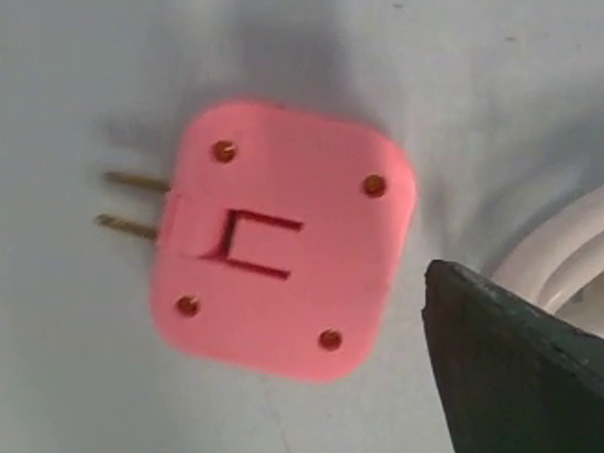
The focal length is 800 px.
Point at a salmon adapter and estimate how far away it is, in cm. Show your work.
Location: (278, 236)
Opposite edges: (220, 359), (281, 105)
Apparent span = sqrt((281 - 220)^2 + (359 - 105)^2) = 261 px
Real span: about 6.5 cm
Depth = focal length * real span / apparent span = 800 * 6.5 / 261 = 19.9 cm
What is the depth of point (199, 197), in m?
0.188
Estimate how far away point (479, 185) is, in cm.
19.9
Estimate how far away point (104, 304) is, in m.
0.212
